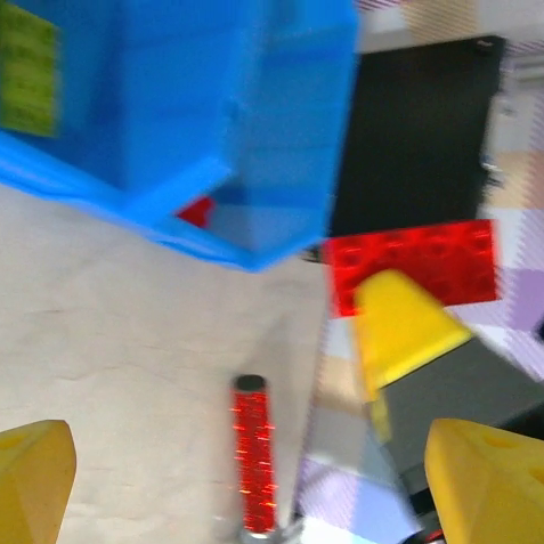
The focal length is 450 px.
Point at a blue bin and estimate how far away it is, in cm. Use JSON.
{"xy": [192, 99], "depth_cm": 24.9}
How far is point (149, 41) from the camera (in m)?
0.278
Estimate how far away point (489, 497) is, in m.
0.070
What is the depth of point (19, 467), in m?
0.072
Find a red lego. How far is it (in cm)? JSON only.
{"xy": [448, 259], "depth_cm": 16.7}
